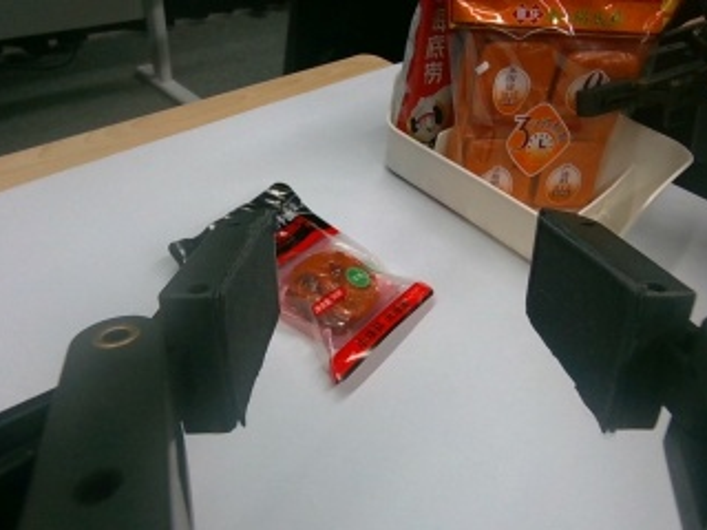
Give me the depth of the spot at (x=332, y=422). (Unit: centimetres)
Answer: around 27.3 cm
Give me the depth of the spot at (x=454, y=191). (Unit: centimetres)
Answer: around 41.3 cm
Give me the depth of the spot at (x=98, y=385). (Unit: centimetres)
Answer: around 6.2 cm
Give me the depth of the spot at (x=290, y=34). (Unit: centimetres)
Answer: around 155.1 cm
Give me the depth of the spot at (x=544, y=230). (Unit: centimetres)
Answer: around 10.1 cm
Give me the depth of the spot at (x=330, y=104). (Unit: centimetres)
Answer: around 55.3 cm
